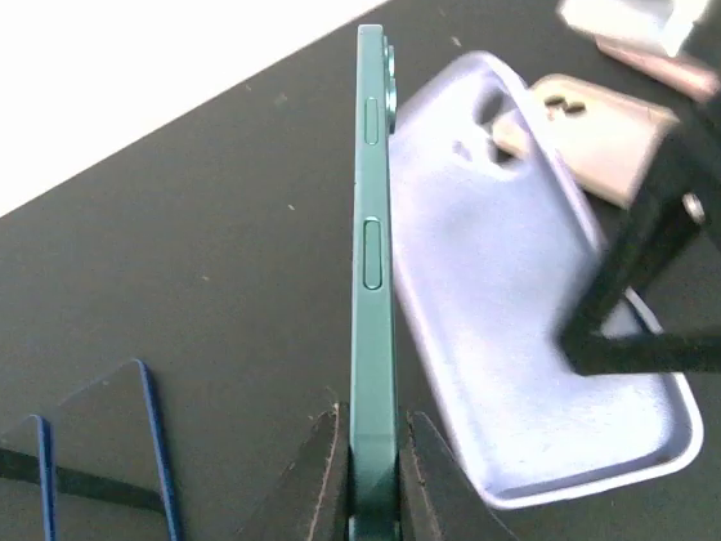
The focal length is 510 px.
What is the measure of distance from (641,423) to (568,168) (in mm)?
211

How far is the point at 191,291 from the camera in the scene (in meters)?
0.386

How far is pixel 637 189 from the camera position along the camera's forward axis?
0.126 metres

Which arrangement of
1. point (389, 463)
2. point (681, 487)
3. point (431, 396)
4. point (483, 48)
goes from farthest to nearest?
point (483, 48)
point (431, 396)
point (681, 487)
point (389, 463)

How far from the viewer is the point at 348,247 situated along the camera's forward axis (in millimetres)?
360

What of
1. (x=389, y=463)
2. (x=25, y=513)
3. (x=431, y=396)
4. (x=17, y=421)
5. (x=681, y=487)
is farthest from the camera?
(x=17, y=421)

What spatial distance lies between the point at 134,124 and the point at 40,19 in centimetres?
12.2

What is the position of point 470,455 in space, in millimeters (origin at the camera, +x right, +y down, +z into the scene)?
(39, 65, 178)

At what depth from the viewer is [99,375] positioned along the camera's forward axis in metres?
0.367

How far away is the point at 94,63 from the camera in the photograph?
0.488 metres

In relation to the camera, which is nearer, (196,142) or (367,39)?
(367,39)

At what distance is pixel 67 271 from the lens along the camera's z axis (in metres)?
0.453

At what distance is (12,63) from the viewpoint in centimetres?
46.2

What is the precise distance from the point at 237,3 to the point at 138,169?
0.638ft

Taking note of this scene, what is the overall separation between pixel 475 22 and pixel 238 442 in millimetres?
421

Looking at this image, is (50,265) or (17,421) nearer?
(17,421)

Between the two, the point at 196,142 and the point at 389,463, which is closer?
the point at 389,463

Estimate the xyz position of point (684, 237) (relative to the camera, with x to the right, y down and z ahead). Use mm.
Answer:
(92, -9, 141)

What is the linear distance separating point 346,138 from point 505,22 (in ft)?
0.616

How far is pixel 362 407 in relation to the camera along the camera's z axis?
0.084m

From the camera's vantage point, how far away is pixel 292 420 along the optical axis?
0.295 metres

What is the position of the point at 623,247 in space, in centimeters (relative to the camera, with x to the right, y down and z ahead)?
(7.1, -0.6, 13.5)
